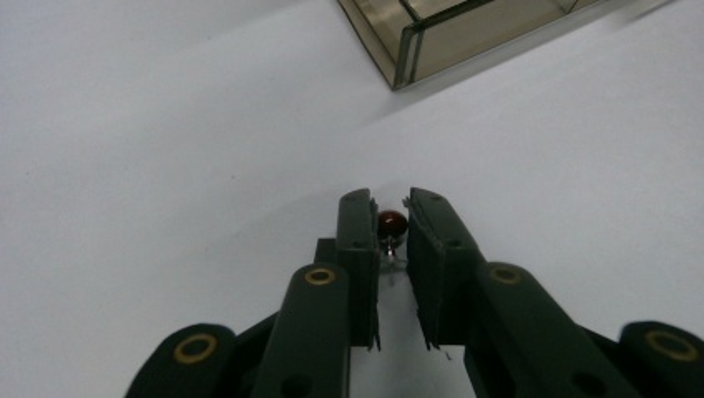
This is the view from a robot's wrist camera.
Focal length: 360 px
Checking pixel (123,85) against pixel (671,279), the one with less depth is pixel (671,279).
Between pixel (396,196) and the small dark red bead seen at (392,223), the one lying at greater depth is pixel (396,196).
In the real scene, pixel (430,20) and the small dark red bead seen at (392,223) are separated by 6 cm, point to point.
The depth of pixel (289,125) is 13 cm.
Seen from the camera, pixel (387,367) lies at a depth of 10 cm.
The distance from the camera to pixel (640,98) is 13 cm.
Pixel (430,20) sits 11 cm from the camera.
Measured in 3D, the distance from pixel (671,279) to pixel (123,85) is 20 cm.
